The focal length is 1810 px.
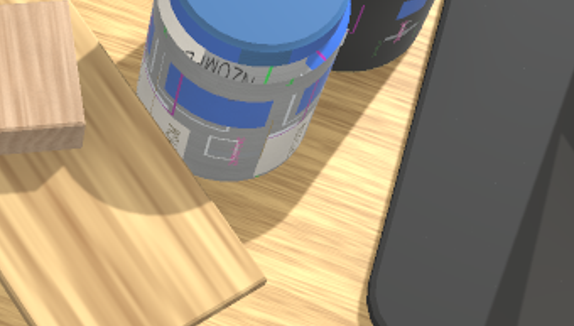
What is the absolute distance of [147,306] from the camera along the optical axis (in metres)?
0.63

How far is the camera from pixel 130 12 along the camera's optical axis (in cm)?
75.3

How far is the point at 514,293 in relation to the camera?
0.72 m

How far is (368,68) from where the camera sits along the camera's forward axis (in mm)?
753

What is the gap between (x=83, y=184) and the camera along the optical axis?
650 millimetres

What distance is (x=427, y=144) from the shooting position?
738 millimetres

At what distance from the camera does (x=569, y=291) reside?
721mm

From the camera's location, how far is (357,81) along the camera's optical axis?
2.483 feet

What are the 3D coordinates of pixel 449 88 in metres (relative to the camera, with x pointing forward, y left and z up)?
(0.751, -0.067, 0.031)

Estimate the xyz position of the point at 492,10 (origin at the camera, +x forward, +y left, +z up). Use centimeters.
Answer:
(77.1, -8.6, 6.4)

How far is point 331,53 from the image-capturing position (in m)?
0.66
